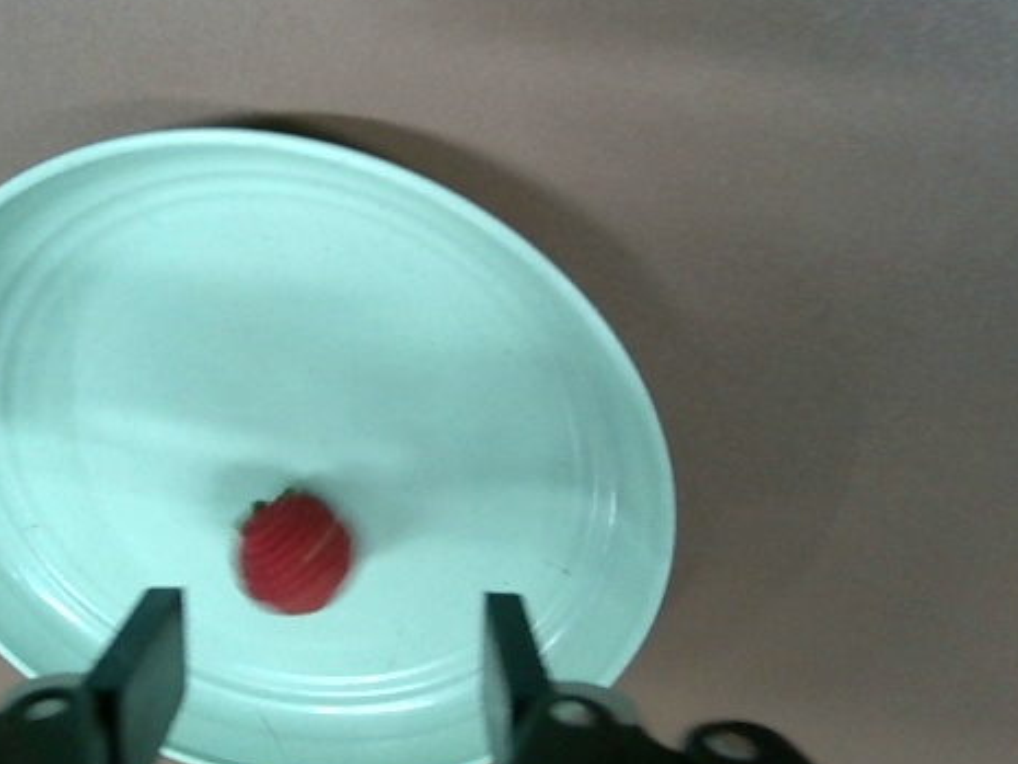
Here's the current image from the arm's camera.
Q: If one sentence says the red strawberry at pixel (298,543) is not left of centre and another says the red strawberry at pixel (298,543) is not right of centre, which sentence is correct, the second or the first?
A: The second
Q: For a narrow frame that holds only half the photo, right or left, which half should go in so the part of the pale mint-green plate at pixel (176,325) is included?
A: Left
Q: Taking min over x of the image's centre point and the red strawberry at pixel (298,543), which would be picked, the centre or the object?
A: The object
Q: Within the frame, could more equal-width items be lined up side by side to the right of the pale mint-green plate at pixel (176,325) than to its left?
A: Yes
